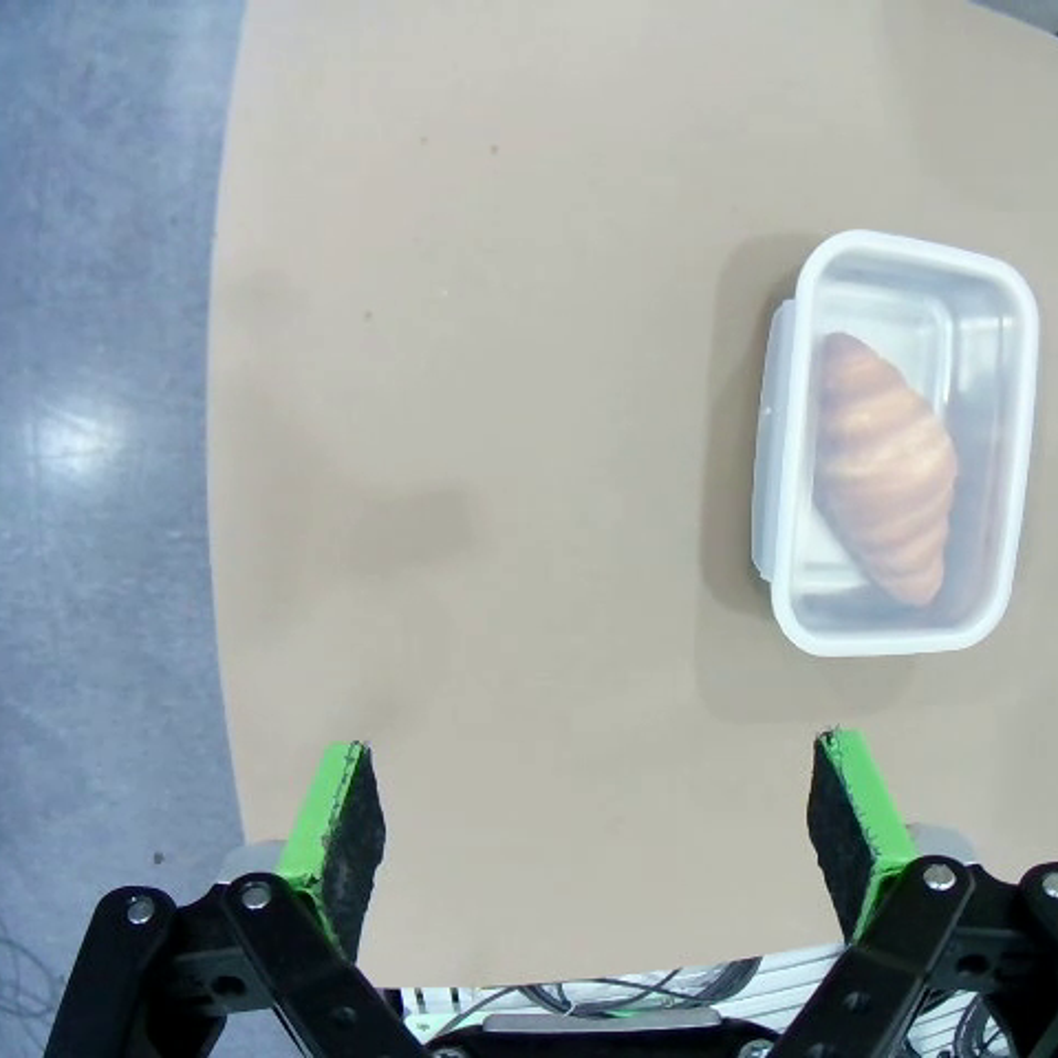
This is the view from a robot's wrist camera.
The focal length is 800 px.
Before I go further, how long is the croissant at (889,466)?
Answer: Around 12.6 centimeters
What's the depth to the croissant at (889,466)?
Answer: Around 41.5 centimeters
